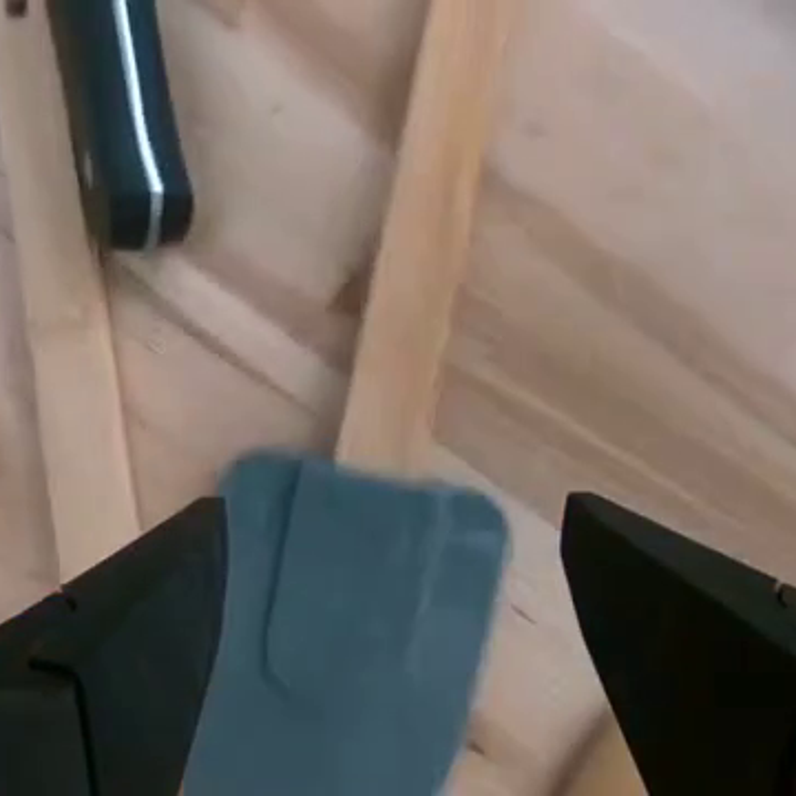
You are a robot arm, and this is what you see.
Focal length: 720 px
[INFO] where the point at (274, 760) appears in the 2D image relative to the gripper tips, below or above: Below.
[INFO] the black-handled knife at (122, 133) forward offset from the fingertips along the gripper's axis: 1.9 inches.
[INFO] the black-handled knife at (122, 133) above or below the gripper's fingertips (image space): Above.
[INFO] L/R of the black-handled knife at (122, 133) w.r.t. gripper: Left.
